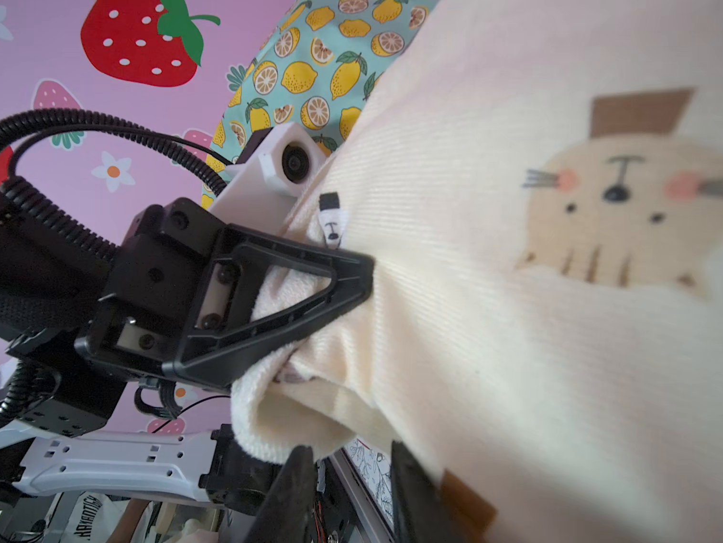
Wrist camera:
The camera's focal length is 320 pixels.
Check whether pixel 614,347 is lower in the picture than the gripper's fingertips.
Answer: no
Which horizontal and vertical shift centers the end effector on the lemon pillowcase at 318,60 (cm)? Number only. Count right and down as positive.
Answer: (-2.7, -12.1)
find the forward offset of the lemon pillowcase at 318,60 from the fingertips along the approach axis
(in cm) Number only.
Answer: 22.9
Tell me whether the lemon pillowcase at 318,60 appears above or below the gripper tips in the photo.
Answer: above
